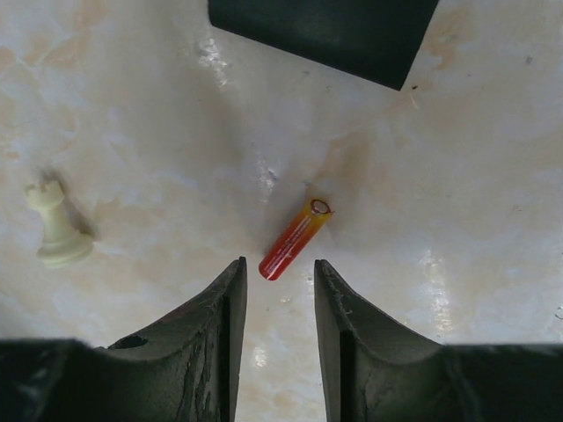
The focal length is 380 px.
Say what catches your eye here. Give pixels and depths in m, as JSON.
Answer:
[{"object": "dark flat slab", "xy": [322, 32], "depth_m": 0.105}, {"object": "batteries", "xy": [296, 240], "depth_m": 0.153}, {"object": "cream chess rook", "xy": [55, 225], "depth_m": 0.175}]

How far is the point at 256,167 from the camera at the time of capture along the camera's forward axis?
0.475 ft

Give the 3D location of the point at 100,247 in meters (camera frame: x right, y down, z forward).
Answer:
(-0.092, 0.019, 0.195)

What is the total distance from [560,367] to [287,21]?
10.3 cm

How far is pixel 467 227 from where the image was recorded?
13.5cm

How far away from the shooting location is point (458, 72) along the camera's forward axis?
4.28 inches

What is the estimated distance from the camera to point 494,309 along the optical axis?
0.499 feet

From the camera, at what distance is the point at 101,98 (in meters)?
0.146

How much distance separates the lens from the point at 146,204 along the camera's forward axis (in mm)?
170

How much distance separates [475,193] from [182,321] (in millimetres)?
102

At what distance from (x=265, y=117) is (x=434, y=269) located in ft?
0.289

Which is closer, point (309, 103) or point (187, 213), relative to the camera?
point (309, 103)

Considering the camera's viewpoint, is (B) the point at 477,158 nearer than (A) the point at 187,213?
Yes

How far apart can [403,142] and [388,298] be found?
0.073 meters

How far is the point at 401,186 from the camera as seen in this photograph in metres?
0.134

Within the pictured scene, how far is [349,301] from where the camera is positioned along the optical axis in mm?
99

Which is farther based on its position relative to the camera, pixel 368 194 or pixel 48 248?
pixel 48 248

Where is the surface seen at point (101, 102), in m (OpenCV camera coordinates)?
(-0.069, -0.042, 0.147)
